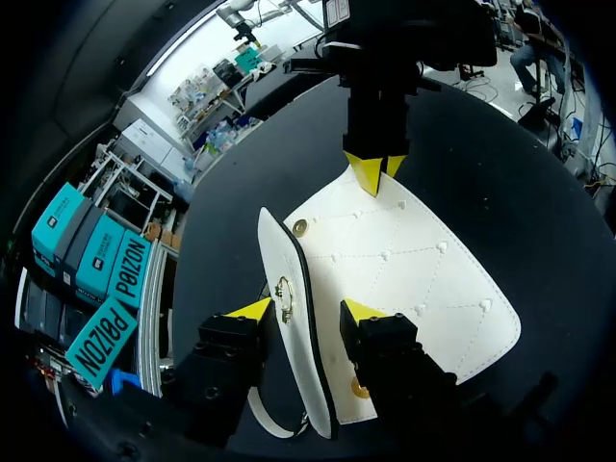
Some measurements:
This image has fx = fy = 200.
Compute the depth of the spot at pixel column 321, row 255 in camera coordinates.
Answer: The spot at pixel column 321, row 255 sits about 184 millimetres away.
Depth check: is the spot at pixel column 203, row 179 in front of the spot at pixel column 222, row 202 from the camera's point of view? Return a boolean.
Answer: false
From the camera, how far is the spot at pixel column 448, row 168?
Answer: 179 millimetres or so.
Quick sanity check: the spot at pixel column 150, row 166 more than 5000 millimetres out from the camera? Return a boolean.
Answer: false
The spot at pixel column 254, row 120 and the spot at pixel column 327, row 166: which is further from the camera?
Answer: The spot at pixel column 254, row 120, I'd say.
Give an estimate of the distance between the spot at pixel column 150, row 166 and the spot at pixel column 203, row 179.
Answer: It comes to 3628 millimetres.
